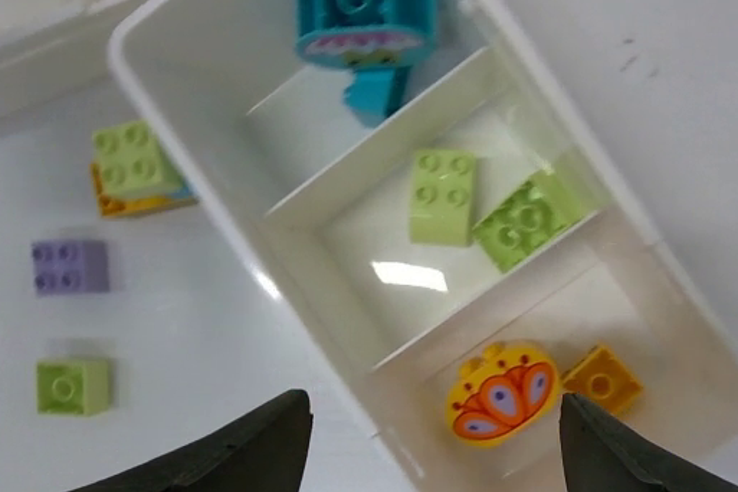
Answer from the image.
Seen from the wrist camera, the teal lego located at (367, 20) is offset from the fingertips by 1.3 in left.
The fingertips would draw even with the teal lego located at (367, 20) after a forward move of 7.0 in.
